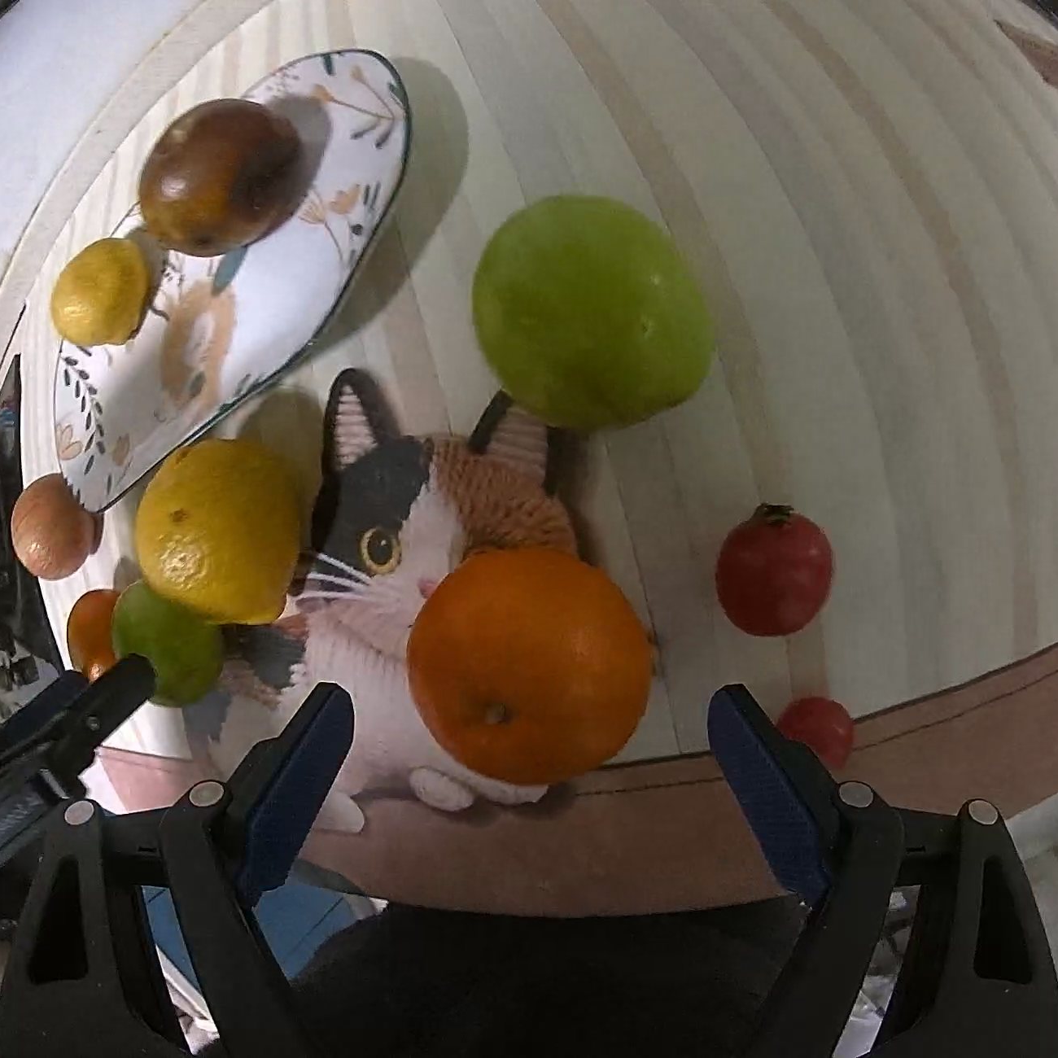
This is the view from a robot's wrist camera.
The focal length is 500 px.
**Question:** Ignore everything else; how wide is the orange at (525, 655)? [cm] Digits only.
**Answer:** 6.0

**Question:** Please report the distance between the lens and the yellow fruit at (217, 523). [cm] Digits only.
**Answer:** 12.6

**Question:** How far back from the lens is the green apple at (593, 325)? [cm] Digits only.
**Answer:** 9.1

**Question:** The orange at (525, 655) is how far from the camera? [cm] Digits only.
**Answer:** 10.7

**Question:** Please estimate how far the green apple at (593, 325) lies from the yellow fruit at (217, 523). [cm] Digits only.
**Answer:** 11.4

